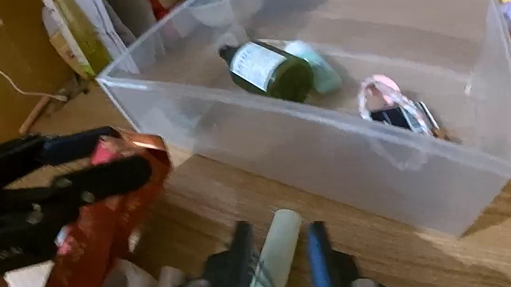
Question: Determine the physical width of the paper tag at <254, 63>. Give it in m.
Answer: About 0.027 metres.

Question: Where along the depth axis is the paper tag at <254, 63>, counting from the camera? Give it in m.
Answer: Roughly 0.195 metres from the viewpoint.

